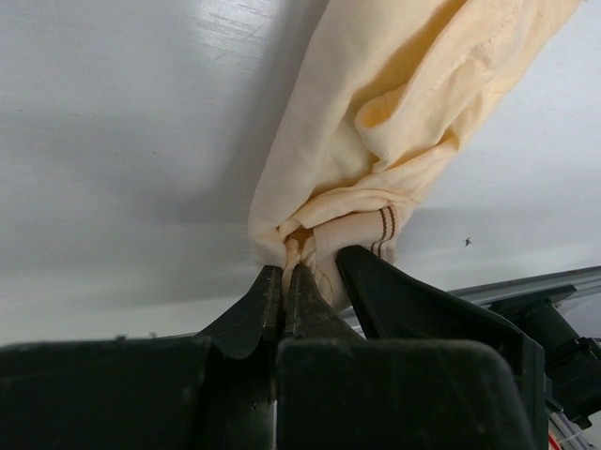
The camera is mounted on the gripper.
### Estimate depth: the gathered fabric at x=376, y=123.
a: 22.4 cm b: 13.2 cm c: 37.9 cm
b

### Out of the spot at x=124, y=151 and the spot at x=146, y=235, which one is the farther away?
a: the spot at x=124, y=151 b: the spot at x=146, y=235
b

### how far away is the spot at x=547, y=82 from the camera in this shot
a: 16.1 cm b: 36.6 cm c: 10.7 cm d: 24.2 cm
a

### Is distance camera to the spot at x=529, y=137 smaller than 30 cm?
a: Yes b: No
a

